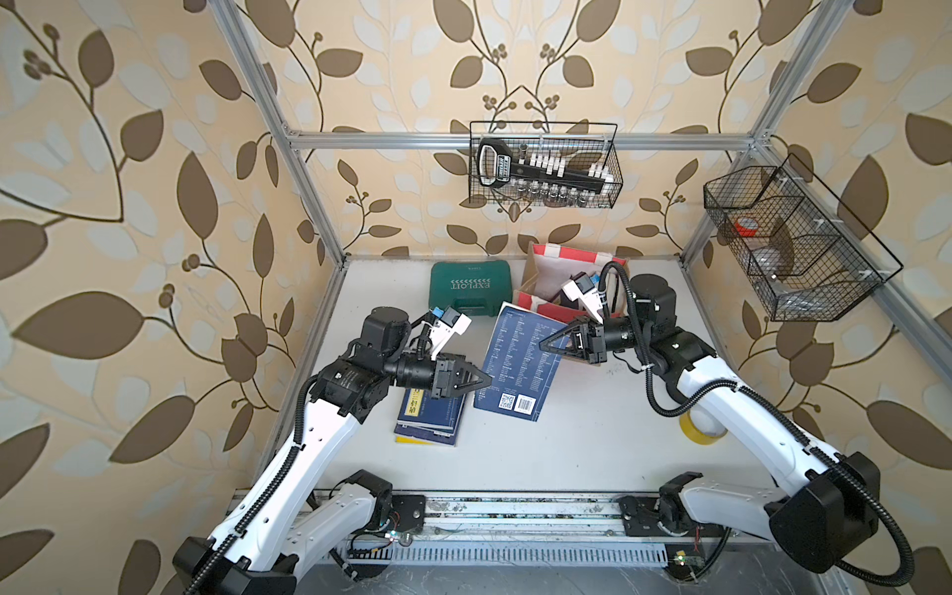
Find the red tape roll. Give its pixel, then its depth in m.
(745, 226), 0.815 m
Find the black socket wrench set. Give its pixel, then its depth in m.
(503, 166), 0.867 m
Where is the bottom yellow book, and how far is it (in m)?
(407, 440), 0.840 m
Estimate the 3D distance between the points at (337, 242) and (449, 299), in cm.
45.7
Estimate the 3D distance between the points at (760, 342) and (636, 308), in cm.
59.2
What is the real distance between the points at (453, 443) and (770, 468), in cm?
58.0
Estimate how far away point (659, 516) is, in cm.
72.9
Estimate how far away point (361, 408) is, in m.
0.494
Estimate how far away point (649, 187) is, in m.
1.049
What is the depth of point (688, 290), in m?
1.132
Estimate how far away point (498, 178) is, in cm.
89.6
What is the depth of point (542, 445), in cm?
84.0
